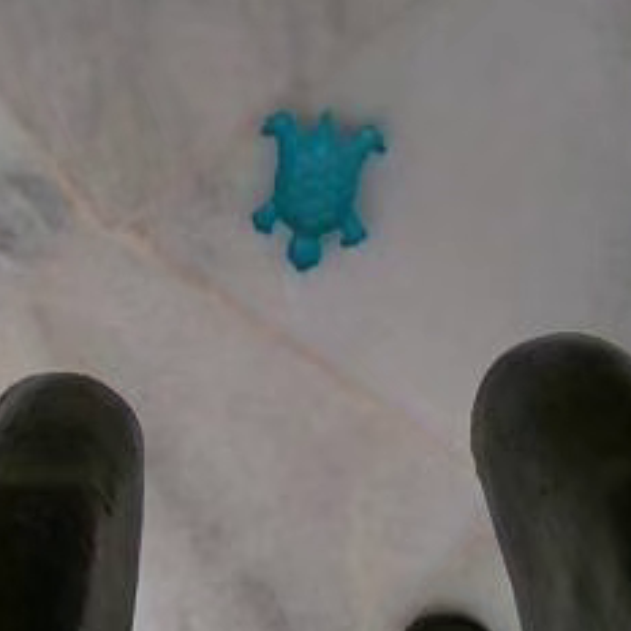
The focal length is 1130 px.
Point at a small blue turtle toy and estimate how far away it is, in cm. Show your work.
Location: (314, 178)
Edges: (311, 269), (326, 112)
Size in pixels = √((326 − 311)² + (269 − 112)²) = 158 px
Actual size ≈ 9.2 cm
Distance = focal length × actual size / size in pixels = 1130 × 9.2 / 158 = 65.8 cm
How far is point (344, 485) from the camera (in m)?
0.65
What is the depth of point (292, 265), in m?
0.66
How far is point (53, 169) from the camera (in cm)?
67.3
